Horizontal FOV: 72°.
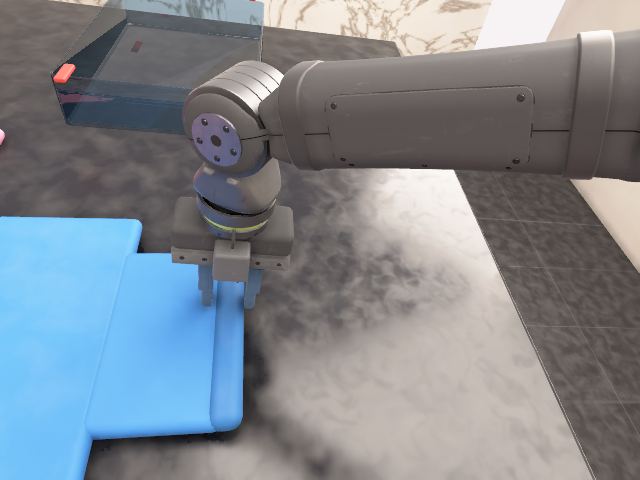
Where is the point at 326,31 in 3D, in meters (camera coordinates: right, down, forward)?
(0.036, -1.156, 2.445)

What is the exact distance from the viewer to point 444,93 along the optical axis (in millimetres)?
244

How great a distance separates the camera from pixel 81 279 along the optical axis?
49.7 cm

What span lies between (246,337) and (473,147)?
34.8cm

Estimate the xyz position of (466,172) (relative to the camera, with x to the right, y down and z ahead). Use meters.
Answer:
(0.781, -0.360, 2.351)

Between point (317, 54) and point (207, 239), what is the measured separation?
82.8 cm

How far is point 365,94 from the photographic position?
0.26 meters

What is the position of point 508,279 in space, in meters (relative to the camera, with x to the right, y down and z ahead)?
(0.784, 0.164, 1.833)

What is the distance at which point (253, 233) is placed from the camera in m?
0.39

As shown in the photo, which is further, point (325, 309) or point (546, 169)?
point (325, 309)

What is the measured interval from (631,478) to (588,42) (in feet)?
5.20

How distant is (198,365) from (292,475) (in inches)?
5.46

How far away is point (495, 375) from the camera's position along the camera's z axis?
0.52 metres

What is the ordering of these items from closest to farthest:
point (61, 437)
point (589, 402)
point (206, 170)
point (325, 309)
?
point (206, 170) < point (61, 437) < point (325, 309) < point (589, 402)

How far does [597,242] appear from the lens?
2089 millimetres

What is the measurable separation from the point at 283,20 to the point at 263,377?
233.9 centimetres

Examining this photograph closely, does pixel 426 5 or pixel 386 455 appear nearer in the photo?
pixel 386 455

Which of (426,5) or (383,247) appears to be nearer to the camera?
(383,247)

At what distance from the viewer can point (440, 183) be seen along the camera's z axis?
773 mm

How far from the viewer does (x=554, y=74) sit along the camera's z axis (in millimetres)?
221

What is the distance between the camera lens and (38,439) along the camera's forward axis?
0.38 metres

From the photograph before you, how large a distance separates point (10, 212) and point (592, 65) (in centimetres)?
66.4

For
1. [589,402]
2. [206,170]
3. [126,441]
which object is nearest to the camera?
[206,170]
